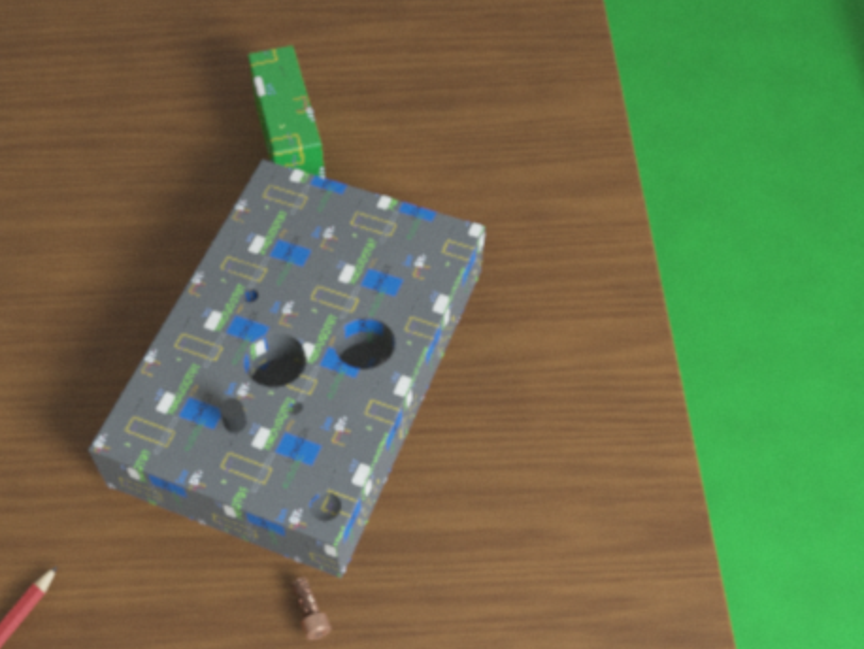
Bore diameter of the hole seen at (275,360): 3.2 cm
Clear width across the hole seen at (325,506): 1.5 cm
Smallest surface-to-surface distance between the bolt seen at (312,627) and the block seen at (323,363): 0.9 cm
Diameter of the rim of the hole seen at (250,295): 0.9 cm
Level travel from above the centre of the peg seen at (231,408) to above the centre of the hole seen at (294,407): 3.0 cm
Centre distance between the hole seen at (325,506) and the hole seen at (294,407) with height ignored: 5.5 cm
